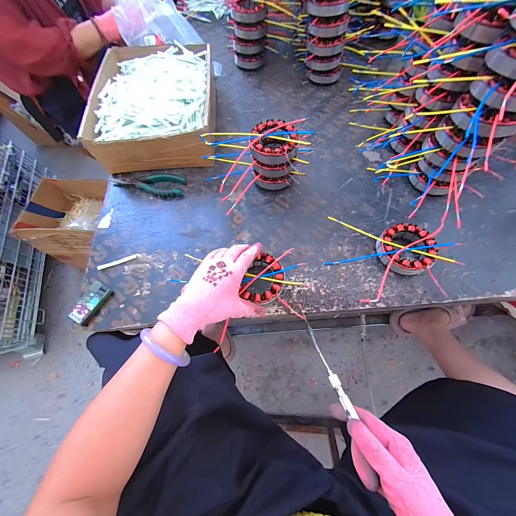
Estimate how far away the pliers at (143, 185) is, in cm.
47.8
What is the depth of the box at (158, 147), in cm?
51.6
